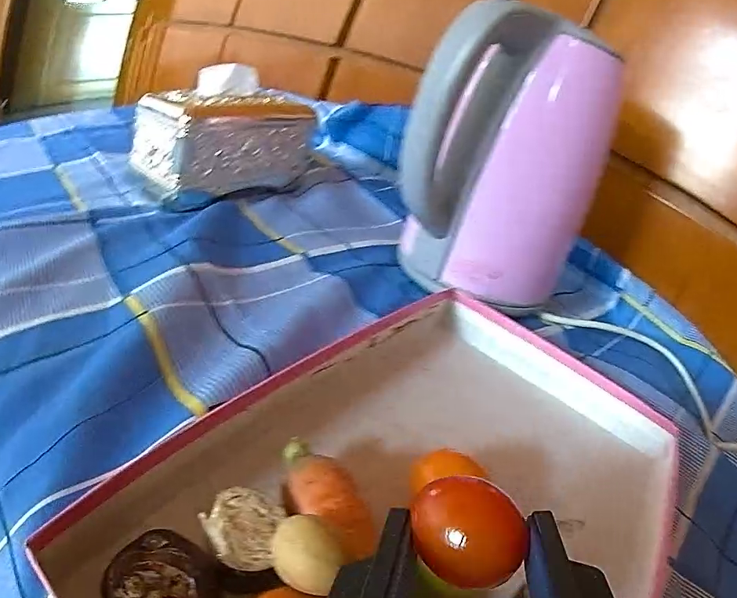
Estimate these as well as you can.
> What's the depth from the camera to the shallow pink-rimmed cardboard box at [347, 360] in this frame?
roughly 25.4 cm
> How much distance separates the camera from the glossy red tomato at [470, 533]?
roughly 9.3 cm
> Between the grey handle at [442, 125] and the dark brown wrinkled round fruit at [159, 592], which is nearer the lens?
the dark brown wrinkled round fruit
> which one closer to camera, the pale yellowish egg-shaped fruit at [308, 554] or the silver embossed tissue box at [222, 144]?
the pale yellowish egg-shaped fruit
